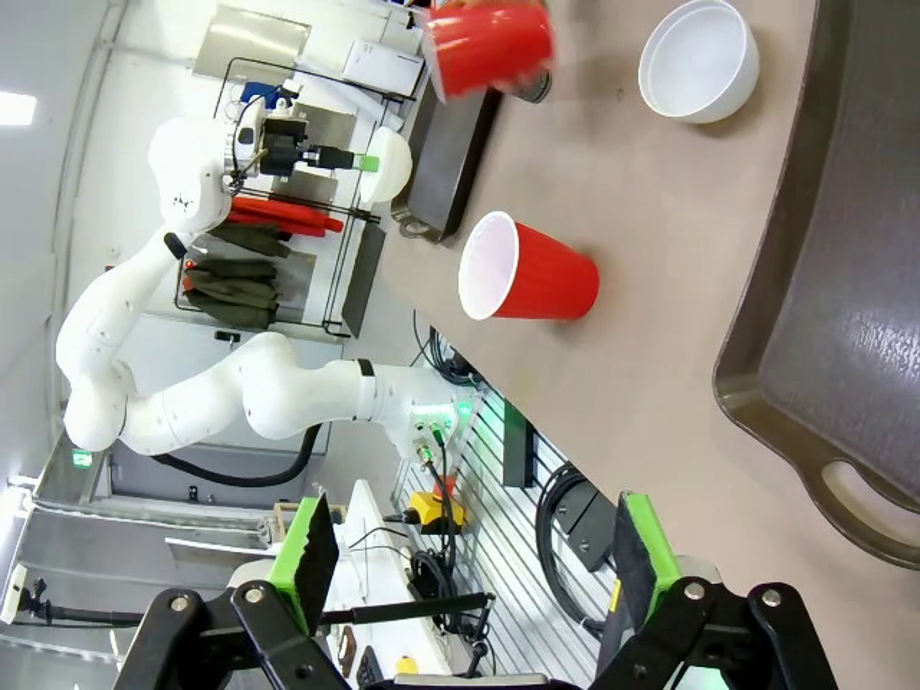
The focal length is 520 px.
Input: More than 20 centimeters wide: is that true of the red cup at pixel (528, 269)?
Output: nope
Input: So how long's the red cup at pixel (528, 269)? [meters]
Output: 0.130 meters
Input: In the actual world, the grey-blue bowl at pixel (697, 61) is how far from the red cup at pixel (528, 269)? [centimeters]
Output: 24.2 centimeters
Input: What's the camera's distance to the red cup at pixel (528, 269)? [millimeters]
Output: 424 millimeters
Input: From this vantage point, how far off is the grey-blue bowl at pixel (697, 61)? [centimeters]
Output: 37.1 centimeters
